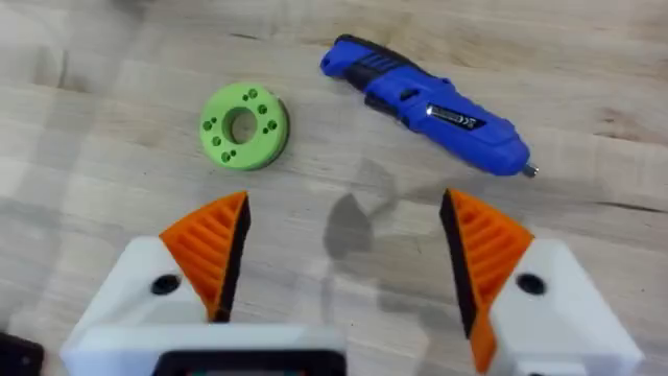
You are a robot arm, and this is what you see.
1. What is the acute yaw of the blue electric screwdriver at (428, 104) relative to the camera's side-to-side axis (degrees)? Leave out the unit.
34
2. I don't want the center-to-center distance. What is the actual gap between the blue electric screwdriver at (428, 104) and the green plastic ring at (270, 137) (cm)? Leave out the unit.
5
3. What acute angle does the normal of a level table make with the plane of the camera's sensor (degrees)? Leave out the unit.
79
